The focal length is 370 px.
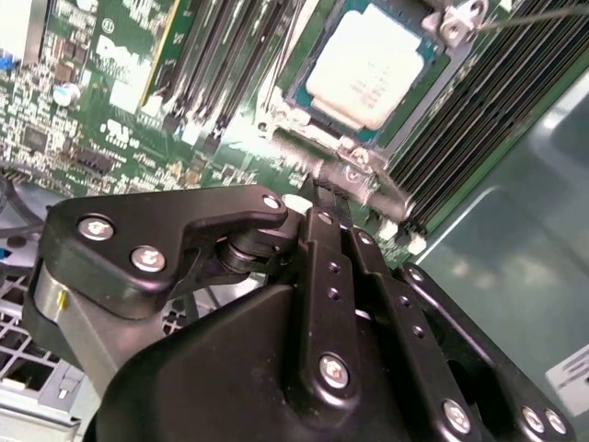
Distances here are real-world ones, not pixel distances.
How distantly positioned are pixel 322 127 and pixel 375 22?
5.2cm

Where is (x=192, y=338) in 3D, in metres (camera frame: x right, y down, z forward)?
(-0.018, 0.021, 0.064)

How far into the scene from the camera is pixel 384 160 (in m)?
0.19

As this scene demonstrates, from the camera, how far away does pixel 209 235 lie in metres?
0.10

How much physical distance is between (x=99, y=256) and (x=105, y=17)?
0.475ft

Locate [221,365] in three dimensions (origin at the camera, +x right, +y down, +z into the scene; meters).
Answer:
(-0.012, 0.025, 0.062)

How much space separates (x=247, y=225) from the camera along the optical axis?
10.5 cm

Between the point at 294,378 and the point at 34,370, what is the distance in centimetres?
20.0

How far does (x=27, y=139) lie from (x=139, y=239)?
0.553 ft

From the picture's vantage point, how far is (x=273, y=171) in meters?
0.20

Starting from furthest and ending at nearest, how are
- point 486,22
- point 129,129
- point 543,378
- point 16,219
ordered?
point 16,219
point 129,129
point 486,22
point 543,378

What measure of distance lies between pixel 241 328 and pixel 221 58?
13.7 centimetres

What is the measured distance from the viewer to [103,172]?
20.2 centimetres

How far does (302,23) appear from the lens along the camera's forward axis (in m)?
0.16

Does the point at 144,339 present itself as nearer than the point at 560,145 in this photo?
Yes

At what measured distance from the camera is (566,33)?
161 mm

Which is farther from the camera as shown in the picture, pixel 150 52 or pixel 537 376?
pixel 150 52

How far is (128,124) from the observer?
0.616ft

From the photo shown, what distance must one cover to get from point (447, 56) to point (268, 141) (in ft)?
0.31

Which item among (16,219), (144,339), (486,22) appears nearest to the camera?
(144,339)

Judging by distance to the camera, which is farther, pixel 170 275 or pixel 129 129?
pixel 129 129

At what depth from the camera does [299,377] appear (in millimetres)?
60

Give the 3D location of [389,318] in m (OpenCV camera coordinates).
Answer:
(0.023, 0.023, 0.086)
